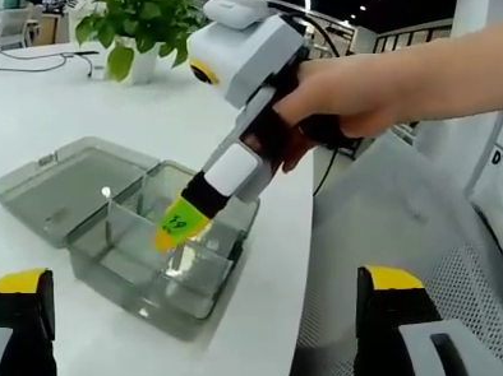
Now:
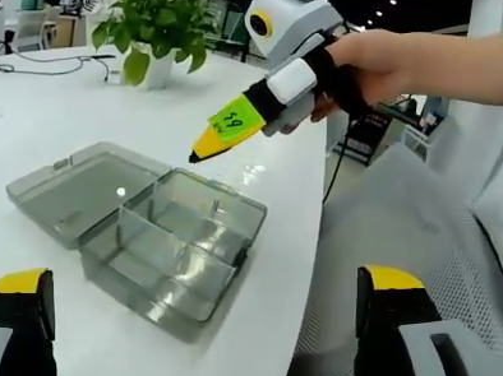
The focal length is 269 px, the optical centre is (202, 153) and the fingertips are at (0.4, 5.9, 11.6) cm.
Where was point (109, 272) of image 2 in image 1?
[100, 270]
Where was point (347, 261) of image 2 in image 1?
[342, 254]
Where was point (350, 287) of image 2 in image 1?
[349, 284]
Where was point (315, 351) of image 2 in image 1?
[316, 343]
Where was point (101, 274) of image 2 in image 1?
[92, 273]
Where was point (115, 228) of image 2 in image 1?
[104, 225]
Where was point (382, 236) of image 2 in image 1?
[375, 227]
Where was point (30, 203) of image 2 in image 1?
[14, 201]
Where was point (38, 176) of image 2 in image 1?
[23, 173]
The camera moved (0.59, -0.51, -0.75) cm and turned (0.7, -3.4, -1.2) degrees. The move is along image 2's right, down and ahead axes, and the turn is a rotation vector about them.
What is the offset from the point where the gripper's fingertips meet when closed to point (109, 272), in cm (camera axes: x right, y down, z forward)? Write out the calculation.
In image 1: (100, 270)
Lens distortion: too large to triangulate
Depth ~ 16.9 cm
Right of the camera ~ -6.6 cm
Down from the camera ~ 8.4 cm
Offset = (right, down, depth) - fingertips = (-6.6, 8.4, 16.9) - (0.4, 5.9, 11.6) = (-7.0, 2.5, 5.3) cm
Would closing now pinch that exact spot? no
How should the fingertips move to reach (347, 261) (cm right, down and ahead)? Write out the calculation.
In image 1: (342, 254)
Lens distortion: too large to triangulate
Depth ~ 26.1 cm
Right of the camera ~ 16.8 cm
Down from the camera ~ 12.6 cm
Offset = (right, down, depth) - fingertips = (16.8, 12.6, 26.1) - (0.4, 5.9, 11.6) = (16.4, 6.7, 14.5) cm
Would closing now pinch that exact spot? no
